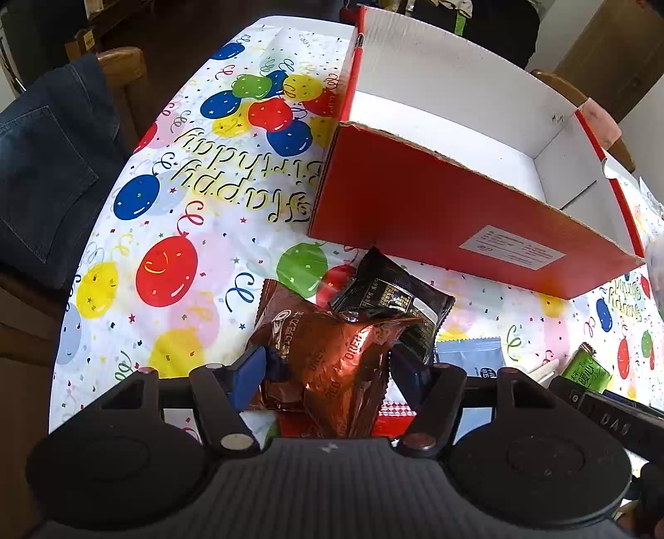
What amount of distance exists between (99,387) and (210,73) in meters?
0.33

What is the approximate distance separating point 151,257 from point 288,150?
0.470ft

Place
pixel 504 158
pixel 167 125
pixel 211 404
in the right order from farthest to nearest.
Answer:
pixel 504 158
pixel 167 125
pixel 211 404

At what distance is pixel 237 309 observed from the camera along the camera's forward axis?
0.20m

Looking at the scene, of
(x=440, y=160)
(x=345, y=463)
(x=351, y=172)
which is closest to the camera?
(x=345, y=463)

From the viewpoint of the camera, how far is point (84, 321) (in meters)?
0.17

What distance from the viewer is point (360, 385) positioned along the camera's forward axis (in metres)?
0.14

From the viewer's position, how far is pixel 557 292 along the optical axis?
0.799 feet

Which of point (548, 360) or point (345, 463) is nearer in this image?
point (345, 463)

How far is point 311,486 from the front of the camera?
0.05 metres

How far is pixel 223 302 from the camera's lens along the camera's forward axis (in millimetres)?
196

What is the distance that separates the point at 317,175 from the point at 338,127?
4.75 inches

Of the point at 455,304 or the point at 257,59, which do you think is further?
the point at 257,59

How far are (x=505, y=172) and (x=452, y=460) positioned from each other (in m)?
0.35

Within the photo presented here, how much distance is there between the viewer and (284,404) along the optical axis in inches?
5.51

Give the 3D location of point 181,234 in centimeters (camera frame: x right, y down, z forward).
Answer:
(-10.6, -3.0, 20.7)

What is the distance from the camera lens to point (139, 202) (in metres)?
0.21

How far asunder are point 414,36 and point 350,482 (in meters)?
0.34

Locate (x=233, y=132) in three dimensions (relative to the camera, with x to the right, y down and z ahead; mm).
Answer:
(-85, -130, 250)

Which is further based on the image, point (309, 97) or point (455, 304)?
point (309, 97)

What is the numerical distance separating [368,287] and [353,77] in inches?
5.09

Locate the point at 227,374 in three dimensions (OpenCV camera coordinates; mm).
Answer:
(-36, 35, 102)

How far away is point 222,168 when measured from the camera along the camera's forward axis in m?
0.23
